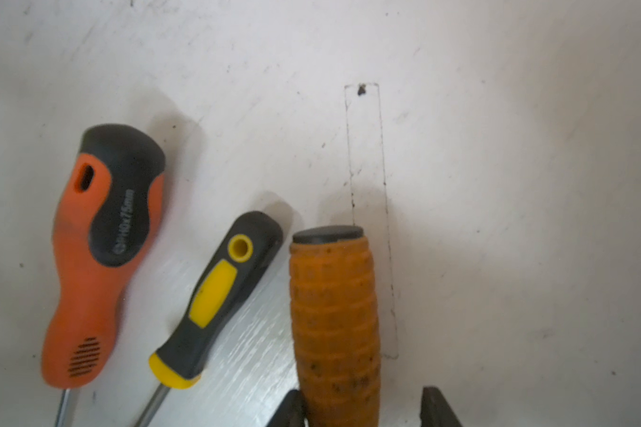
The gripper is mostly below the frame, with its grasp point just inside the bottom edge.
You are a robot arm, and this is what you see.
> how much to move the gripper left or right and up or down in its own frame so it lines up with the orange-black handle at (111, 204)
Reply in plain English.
To line the gripper up with the orange-black handle at (111, 204) in its own frame, it should move 76 millimetres to the left and 49 millimetres up.
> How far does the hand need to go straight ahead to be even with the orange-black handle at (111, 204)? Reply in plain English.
Counting only the direction the gripper points, the orange-black handle at (111, 204) is ahead of the jaw tips by 29 millimetres.
